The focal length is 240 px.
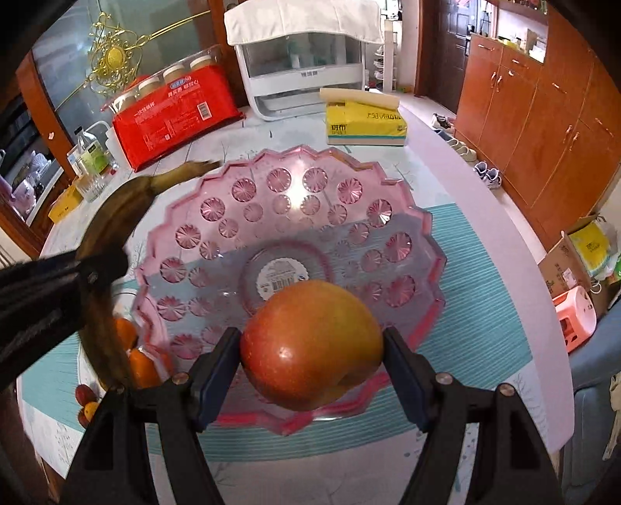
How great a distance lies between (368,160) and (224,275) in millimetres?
269

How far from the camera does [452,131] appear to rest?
5.367 feet

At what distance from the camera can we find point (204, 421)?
6.0 cm

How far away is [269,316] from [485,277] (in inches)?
9.95

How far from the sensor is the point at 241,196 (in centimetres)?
26.2

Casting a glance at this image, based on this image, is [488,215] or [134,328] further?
[488,215]

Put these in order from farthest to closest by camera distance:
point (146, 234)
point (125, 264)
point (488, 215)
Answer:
point (146, 234) → point (488, 215) → point (125, 264)

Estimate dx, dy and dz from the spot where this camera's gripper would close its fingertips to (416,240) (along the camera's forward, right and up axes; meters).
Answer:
(0.056, 0.088, 0.059)

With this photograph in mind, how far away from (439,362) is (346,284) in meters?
0.119

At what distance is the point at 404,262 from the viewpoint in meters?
0.190

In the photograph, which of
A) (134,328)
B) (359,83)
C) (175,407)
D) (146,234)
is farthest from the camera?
(359,83)

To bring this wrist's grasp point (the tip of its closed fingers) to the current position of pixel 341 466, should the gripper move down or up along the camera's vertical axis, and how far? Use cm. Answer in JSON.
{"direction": "down", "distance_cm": 13.3}

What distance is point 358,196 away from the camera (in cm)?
23.8

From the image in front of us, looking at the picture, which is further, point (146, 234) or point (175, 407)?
point (146, 234)

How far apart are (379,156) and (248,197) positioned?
8.65 inches

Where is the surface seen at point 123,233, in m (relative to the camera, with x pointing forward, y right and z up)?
(0.109, -0.113, 0.020)

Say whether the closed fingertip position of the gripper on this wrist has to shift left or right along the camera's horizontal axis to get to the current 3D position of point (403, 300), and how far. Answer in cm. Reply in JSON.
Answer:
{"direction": "right", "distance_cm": 7.0}

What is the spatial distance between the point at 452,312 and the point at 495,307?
6.0 cm

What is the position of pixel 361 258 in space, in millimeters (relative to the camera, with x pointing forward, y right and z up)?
(228, 49, 9)

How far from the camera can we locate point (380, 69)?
6.991 ft

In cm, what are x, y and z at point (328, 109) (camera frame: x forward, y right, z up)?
(34.7, 2.9, 27.5)

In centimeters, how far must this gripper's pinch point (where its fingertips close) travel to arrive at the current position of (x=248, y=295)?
12.6

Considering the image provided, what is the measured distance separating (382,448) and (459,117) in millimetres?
2316

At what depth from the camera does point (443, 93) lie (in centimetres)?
192.6

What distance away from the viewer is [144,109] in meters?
0.335

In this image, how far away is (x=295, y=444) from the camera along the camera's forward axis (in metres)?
0.163
